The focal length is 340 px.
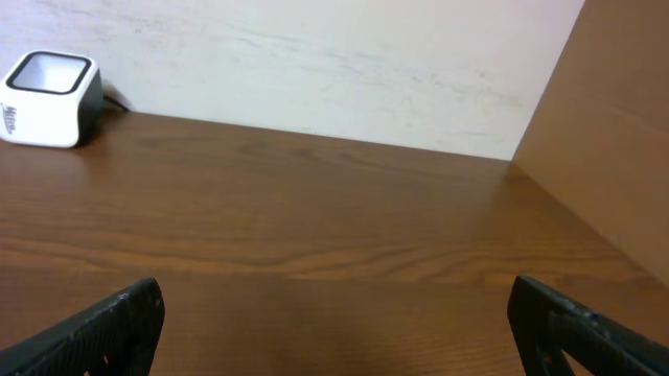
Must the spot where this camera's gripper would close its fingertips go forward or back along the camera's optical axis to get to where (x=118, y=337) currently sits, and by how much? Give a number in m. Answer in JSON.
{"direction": "back", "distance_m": 0.021}

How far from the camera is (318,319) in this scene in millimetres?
289

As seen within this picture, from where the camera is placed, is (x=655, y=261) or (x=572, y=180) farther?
(x=572, y=180)

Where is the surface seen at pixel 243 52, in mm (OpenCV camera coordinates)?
(-140, -213, 537)

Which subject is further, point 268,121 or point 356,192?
point 268,121

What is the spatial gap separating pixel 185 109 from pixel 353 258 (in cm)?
39.5

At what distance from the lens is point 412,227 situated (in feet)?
1.437

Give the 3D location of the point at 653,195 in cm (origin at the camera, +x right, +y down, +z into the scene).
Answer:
(44.8, 1.3, 46.7)

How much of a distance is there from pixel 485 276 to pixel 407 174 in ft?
0.735

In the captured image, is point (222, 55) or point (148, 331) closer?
point (148, 331)

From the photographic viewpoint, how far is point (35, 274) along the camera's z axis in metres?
0.269

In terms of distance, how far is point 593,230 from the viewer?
53.4cm

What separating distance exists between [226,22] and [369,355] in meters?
0.492

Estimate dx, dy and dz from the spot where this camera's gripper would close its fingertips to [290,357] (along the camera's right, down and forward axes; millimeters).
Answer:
(-31, 94, 160)

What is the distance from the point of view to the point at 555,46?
61.6cm

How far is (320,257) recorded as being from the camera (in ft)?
1.163

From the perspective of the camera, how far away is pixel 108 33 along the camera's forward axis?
0.494 meters

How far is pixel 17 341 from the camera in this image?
22.5 cm

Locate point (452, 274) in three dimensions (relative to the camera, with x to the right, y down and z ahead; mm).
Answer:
(134, 97, 375)

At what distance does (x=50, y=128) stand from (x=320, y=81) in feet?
1.249

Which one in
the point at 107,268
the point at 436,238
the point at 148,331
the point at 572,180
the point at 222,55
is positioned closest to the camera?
the point at 148,331

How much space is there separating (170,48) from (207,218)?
30.9 centimetres

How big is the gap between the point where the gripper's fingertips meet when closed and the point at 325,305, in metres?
0.220

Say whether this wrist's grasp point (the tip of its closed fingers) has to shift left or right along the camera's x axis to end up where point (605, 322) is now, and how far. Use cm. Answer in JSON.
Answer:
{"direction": "right", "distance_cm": 5.5}

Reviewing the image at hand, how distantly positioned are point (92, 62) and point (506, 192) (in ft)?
2.191

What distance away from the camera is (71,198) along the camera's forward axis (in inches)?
13.82

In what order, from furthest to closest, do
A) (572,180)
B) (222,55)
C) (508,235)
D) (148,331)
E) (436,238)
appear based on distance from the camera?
(572,180), (222,55), (508,235), (436,238), (148,331)
